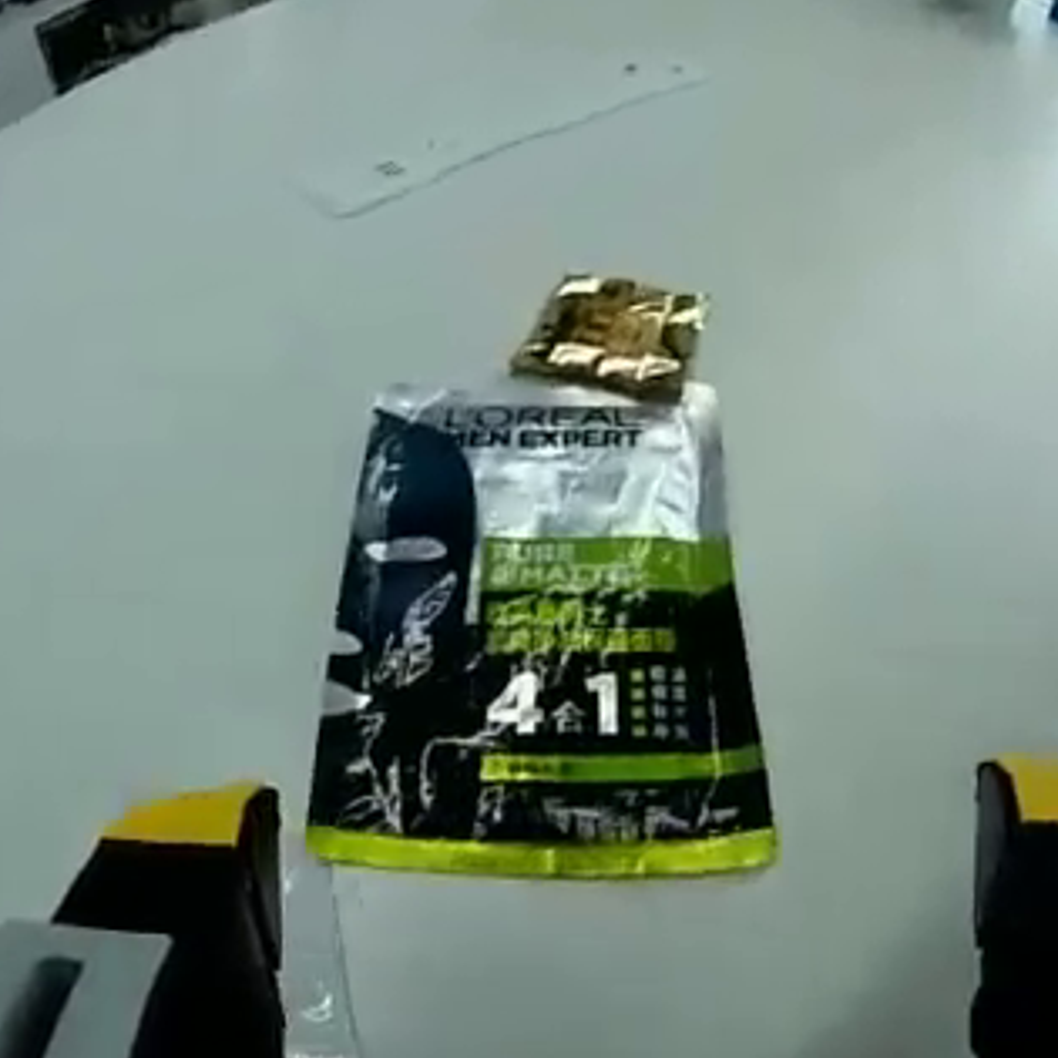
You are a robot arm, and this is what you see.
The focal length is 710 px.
Query: When you look at this picture and think about how far things are from the camera, which would you say is nearer, the small gold sachet or the flat white strip?
Result: the small gold sachet
Query: Looking at this photo, what's the depth of the white round table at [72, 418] (meters)?
Result: 0.243 metres
Query: Let's figure out how wide the small gold sachet is. (in meters)
Result: 0.061 metres
